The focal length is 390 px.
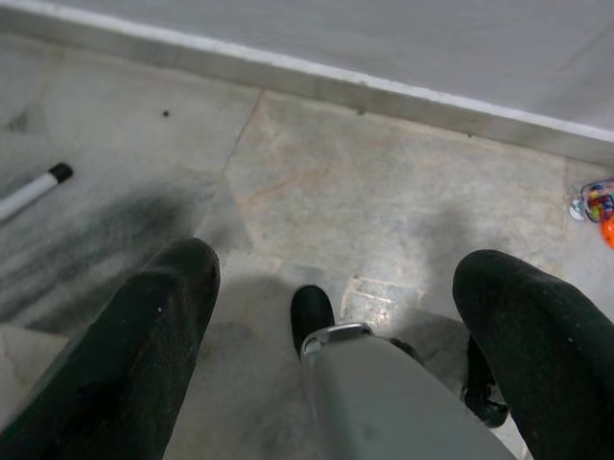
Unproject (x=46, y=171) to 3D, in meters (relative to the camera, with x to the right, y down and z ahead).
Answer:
(-0.459, -0.100, 0.669)

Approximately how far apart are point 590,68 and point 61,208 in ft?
2.656

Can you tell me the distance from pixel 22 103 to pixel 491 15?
2.476ft

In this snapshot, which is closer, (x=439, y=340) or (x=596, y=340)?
(x=596, y=340)

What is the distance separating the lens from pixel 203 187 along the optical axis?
673 mm

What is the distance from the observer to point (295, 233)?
66.6cm

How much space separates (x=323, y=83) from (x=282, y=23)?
5.01 inches

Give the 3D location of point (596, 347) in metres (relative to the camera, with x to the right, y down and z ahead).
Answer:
(0.044, 0.018, 0.060)

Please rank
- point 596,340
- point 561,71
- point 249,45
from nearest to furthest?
point 596,340 < point 561,71 < point 249,45

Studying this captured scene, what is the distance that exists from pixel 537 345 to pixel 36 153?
0.810 m

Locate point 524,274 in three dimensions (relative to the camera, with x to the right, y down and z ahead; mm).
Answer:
(43, 9, 80)

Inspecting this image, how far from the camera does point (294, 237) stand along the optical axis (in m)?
0.665

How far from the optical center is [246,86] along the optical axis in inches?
27.45

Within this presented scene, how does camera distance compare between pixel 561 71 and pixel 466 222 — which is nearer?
pixel 561 71

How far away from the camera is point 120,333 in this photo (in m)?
0.061

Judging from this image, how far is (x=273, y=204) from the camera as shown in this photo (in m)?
0.671

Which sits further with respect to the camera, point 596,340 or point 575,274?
point 575,274

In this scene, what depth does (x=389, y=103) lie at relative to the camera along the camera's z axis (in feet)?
2.149

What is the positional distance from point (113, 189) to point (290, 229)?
312 millimetres

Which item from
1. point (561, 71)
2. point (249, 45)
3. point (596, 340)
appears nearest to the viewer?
point (596, 340)

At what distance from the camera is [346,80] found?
0.616m

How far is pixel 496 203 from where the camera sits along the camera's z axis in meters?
0.685

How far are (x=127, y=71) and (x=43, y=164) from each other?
0.218 m
